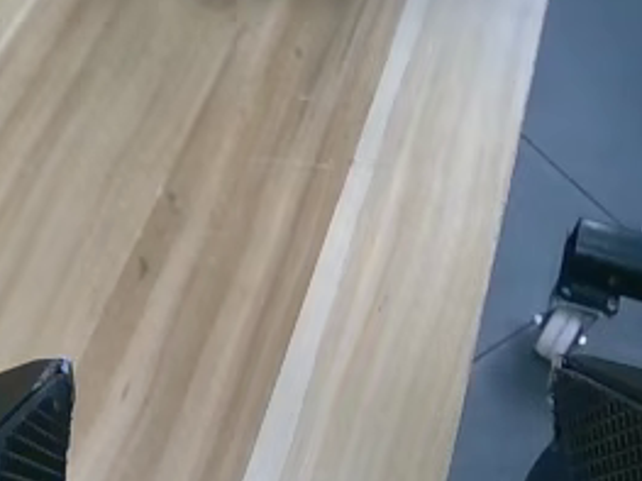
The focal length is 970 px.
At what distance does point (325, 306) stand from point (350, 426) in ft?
0.134

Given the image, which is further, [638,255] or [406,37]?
[638,255]

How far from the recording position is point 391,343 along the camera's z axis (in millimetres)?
296

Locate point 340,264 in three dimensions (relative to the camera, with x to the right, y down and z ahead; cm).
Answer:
(0.6, 0.8, 31.1)

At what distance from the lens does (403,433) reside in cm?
27.9

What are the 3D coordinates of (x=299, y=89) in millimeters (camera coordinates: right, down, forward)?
(-8, -54, 355)

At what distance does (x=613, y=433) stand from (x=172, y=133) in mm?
260

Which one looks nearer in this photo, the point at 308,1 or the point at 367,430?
the point at 367,430

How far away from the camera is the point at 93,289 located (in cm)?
29.5

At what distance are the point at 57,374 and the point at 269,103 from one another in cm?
25.9

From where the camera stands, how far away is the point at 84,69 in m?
0.349

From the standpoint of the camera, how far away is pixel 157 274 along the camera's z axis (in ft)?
0.986

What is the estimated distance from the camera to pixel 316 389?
28.4 cm

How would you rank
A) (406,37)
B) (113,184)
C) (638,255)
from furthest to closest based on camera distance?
(638,255) > (406,37) > (113,184)

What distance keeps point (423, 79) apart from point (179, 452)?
17.2 centimetres

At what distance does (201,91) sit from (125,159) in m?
0.041

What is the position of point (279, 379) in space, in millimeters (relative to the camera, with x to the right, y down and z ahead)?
(-12, 41, 284)

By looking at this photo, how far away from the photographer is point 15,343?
281 millimetres

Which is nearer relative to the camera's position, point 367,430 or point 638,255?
point 367,430

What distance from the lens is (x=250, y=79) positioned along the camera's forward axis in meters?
0.355

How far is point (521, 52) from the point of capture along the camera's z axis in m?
0.382

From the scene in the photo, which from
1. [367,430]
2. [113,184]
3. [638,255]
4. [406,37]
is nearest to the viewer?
[367,430]

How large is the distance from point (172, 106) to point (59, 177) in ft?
0.162
